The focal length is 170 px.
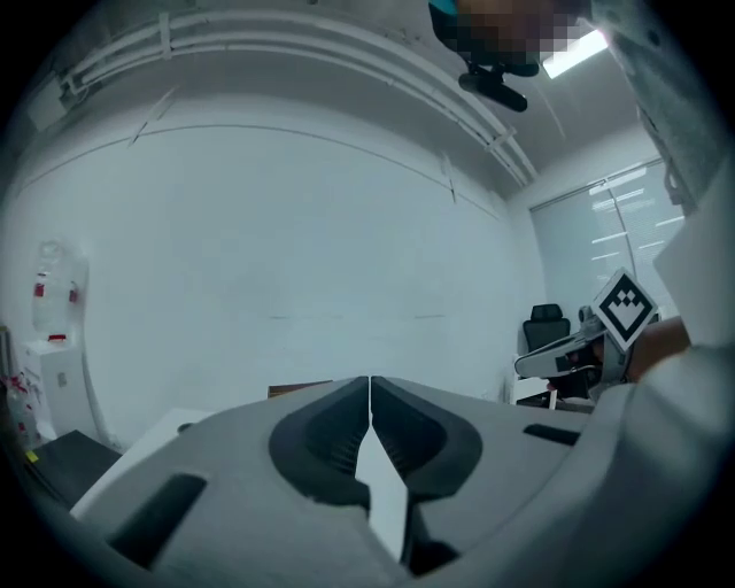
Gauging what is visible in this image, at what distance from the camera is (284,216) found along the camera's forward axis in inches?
29.14

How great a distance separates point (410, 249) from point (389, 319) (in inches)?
18.07

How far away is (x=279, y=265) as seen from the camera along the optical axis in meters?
0.712

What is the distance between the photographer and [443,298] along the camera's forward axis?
1129 mm

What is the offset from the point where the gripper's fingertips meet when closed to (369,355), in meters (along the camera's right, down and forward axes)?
(0.001, 0.265, 0.739)

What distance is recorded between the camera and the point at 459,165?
5.205 feet

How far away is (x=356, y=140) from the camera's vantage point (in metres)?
0.990

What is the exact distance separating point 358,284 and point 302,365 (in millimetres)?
468

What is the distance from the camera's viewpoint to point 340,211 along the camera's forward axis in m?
0.871

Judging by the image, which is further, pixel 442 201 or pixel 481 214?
pixel 481 214

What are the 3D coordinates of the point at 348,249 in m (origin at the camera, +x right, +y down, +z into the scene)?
(-0.096, -0.220, 0.865)

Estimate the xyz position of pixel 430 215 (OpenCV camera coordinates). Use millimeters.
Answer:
(464, -575, 1182)

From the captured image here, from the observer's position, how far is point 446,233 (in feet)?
4.048

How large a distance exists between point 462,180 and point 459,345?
166.2 centimetres

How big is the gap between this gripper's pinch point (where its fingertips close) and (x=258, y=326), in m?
0.712

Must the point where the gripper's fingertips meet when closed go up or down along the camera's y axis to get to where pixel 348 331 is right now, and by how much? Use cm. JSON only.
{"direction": "down", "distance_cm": 13.2}

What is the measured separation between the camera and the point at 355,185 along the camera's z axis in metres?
0.933

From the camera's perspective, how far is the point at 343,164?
0.919m

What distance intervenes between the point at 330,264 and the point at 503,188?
119.71 inches

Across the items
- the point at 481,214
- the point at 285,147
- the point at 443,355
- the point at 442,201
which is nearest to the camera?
the point at 285,147

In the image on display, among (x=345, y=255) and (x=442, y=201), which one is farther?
(x=442, y=201)

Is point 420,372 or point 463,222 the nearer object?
point 420,372

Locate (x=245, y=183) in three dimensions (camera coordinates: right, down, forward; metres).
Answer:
(-0.601, -0.541, 0.665)

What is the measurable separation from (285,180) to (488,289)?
5.846 feet

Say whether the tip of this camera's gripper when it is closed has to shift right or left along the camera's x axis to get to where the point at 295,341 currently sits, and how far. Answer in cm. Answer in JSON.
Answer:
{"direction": "left", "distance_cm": 31.9}

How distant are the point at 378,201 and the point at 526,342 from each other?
2.615 meters

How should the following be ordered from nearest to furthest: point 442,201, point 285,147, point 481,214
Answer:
point 285,147, point 442,201, point 481,214
